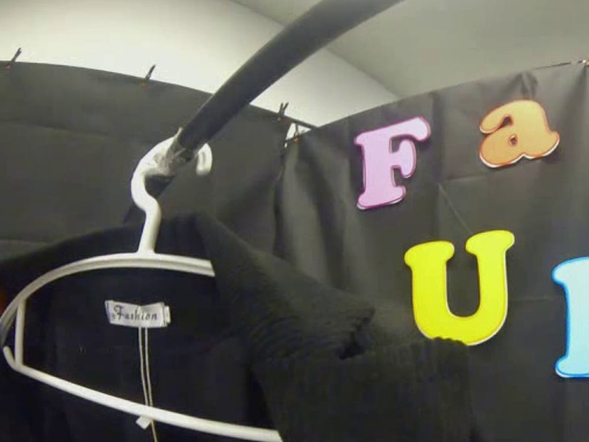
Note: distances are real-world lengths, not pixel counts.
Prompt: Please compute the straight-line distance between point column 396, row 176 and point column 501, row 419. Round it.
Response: roughly 0.9 metres

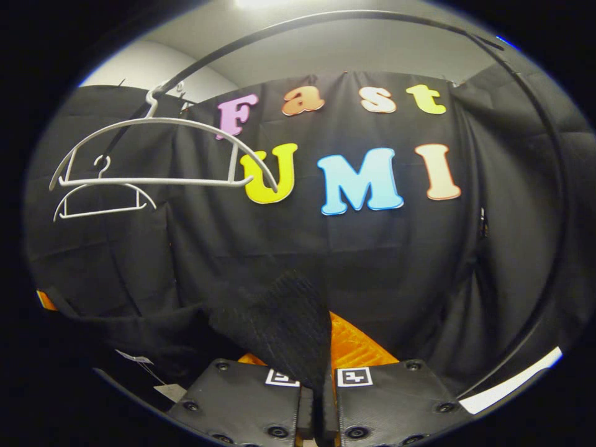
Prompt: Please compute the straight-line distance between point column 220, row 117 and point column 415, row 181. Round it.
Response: roughly 1.3 metres

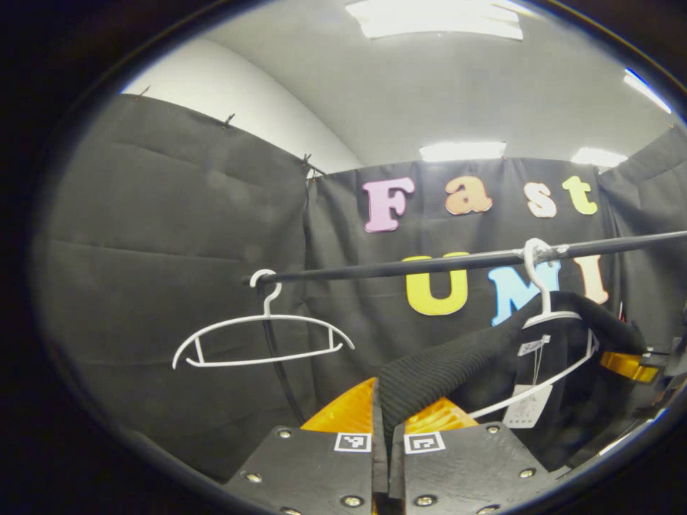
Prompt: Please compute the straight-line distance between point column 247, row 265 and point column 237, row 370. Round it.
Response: roughly 0.5 metres

